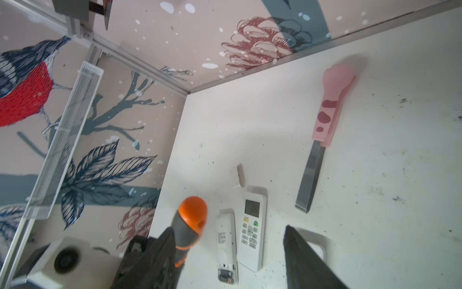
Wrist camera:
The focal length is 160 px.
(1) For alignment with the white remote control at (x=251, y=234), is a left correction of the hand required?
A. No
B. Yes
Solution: A
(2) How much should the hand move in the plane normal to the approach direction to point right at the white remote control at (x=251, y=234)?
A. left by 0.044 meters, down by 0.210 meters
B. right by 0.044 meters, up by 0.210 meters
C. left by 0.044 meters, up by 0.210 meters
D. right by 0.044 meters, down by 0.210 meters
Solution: D
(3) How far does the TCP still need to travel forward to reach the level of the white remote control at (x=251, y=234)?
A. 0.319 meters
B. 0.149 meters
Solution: B
